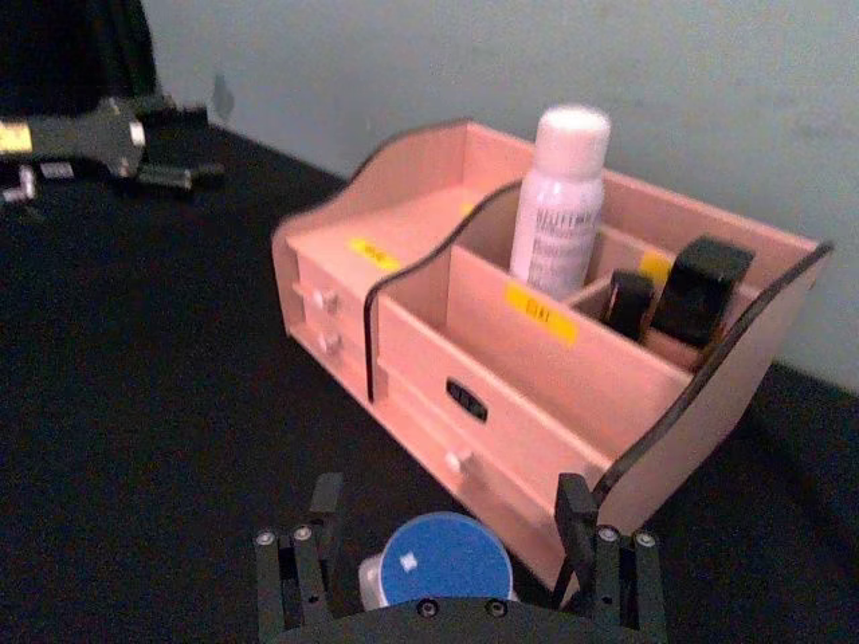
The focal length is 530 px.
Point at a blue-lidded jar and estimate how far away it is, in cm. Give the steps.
Location: (438, 562)
Edges: (361, 564), (506, 554)
Size in the image = √((506 − 361)² + (564 − 554)²) = 145 px
True size ≈ 6.3 cm
Distance from the camera = focal length × true size / size in the image = 530 × 6.3 / 145 = 23.0 cm
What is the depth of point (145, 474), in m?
0.312
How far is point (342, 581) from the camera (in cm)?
26.5
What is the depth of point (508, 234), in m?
0.359
